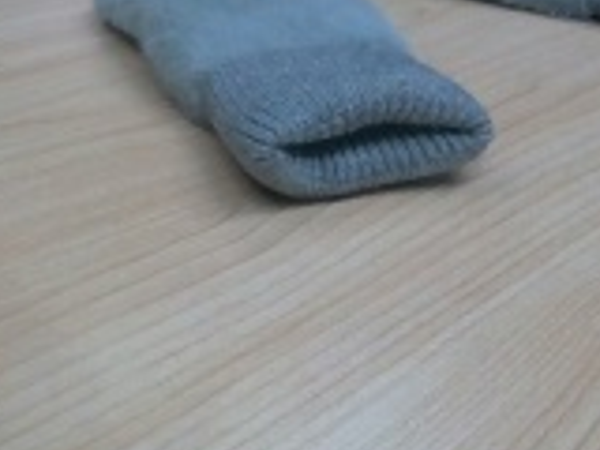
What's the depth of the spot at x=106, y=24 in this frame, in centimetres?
Close to 38.8 centimetres.
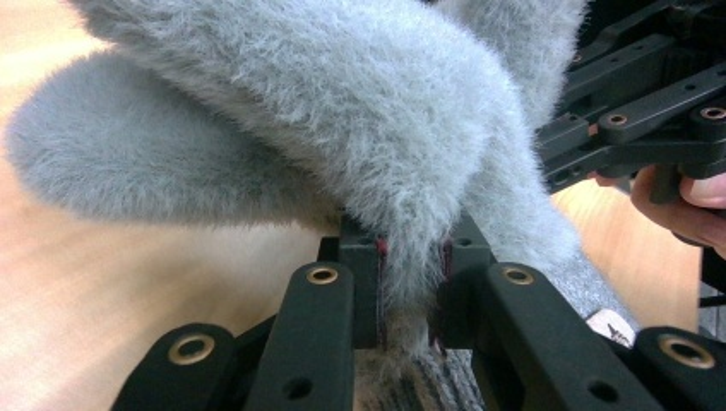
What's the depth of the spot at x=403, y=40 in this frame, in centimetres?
Close to 8.2 centimetres.
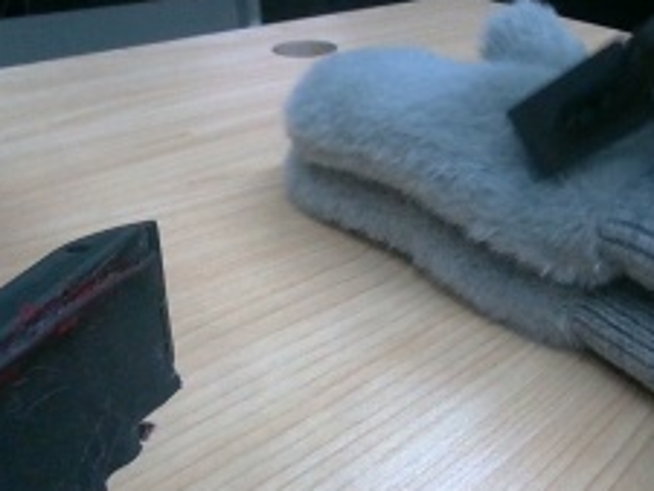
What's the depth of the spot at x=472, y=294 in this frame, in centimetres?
Close to 20.8 centimetres.
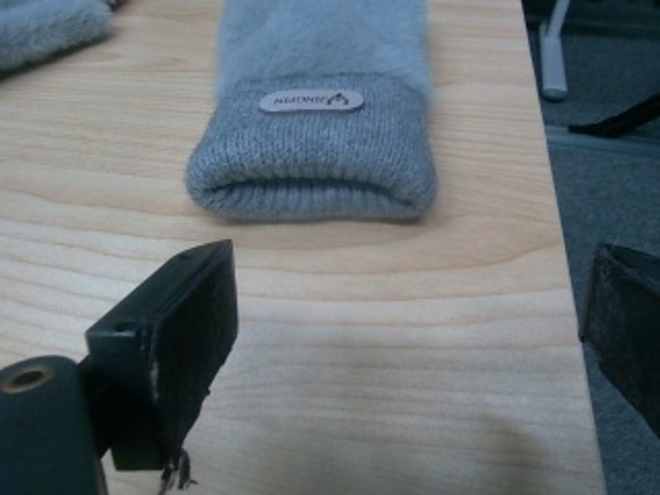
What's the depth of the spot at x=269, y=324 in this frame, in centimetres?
Close to 14.0 centimetres.
